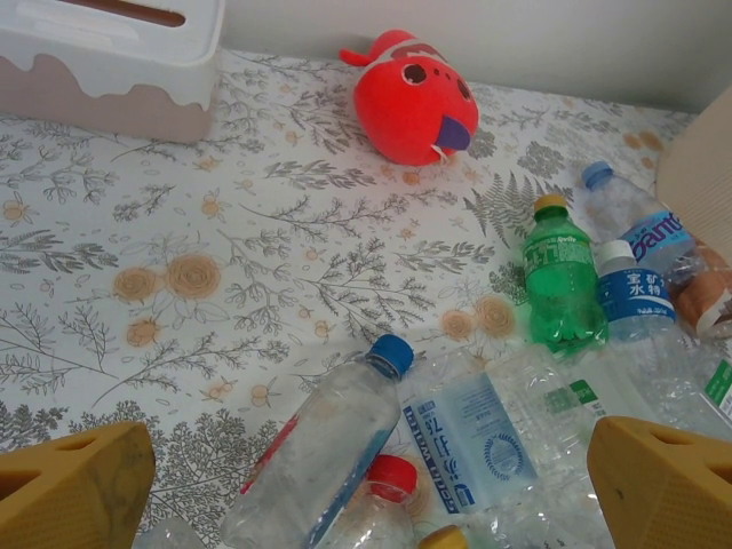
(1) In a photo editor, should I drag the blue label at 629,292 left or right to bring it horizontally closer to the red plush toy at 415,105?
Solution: left
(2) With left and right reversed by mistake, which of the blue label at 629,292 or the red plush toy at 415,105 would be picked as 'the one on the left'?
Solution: the blue label
